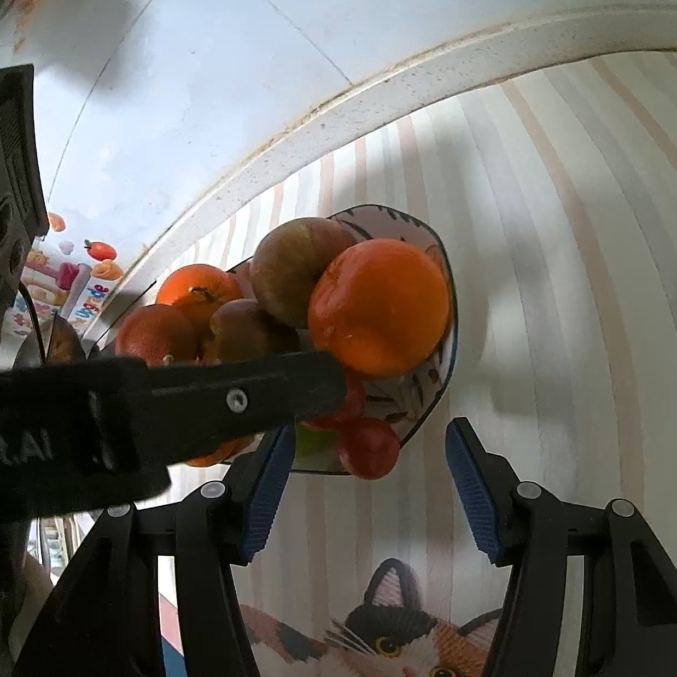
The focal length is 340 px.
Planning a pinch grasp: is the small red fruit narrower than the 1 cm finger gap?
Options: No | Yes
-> No
